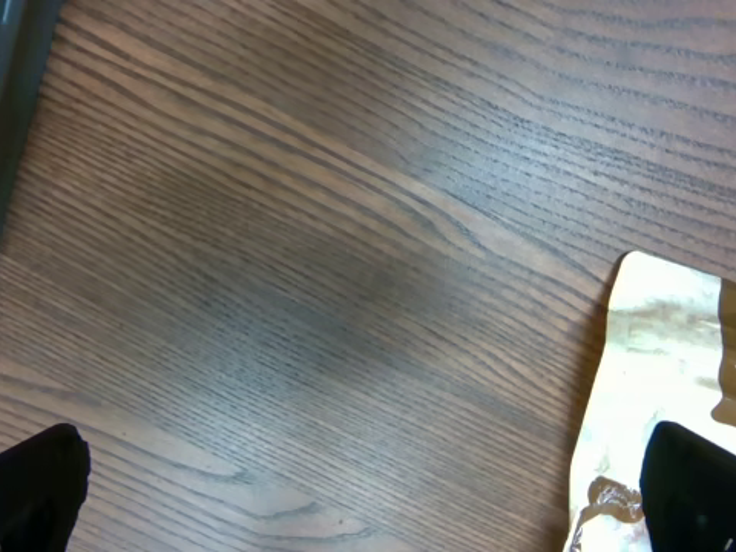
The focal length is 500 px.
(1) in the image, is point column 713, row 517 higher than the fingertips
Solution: No.
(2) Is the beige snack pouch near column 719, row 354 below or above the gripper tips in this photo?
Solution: The beige snack pouch near column 719, row 354 appears above the gripper tips in the photo.
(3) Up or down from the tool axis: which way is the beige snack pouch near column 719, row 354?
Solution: It's down in the gripper's frame.
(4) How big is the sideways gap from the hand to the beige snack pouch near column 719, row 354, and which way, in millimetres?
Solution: 166mm to the right, more or less.
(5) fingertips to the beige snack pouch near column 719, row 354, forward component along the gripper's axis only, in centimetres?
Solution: About 11.2cm along the axis.
